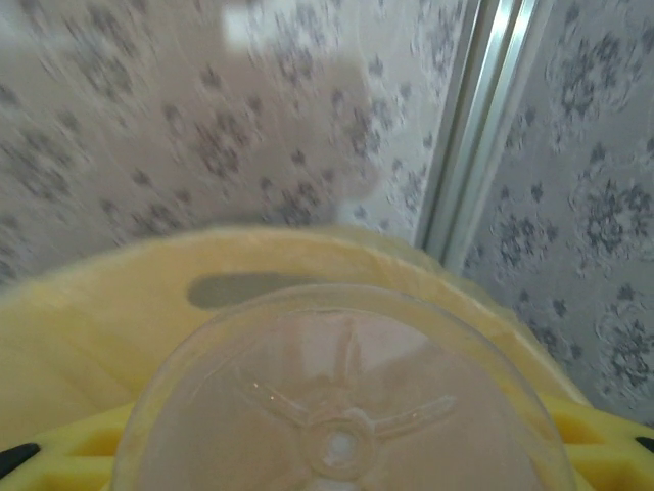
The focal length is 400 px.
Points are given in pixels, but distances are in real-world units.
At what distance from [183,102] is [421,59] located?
0.567ft

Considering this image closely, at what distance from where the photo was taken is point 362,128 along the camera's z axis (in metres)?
0.314

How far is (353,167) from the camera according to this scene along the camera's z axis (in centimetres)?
33.5

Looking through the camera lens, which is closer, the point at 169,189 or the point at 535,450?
the point at 535,450

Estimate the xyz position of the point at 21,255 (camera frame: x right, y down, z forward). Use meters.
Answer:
(-0.224, 0.007, 0.289)

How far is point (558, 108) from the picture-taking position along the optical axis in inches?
10.37

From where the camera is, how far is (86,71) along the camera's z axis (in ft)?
0.760

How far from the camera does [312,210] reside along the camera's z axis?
13.76 inches

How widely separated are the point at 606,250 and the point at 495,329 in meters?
0.141

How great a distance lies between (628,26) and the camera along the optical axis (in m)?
0.214

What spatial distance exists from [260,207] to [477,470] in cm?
28.5

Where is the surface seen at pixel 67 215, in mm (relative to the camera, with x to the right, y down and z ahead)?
(-186, -22, 282)

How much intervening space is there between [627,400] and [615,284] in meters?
0.076

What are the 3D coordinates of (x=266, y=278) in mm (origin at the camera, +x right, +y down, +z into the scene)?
(-34, 18, 219)

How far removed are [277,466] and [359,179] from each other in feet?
0.963

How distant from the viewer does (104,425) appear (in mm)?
75

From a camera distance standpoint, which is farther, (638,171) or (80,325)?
(638,171)

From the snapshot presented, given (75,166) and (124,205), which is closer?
(75,166)

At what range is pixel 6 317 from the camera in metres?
0.161

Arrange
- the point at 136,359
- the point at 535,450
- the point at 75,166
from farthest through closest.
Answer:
1. the point at 75,166
2. the point at 136,359
3. the point at 535,450

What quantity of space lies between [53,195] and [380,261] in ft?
0.758

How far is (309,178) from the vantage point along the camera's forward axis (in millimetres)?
328

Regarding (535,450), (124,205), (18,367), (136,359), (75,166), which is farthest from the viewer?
(124,205)
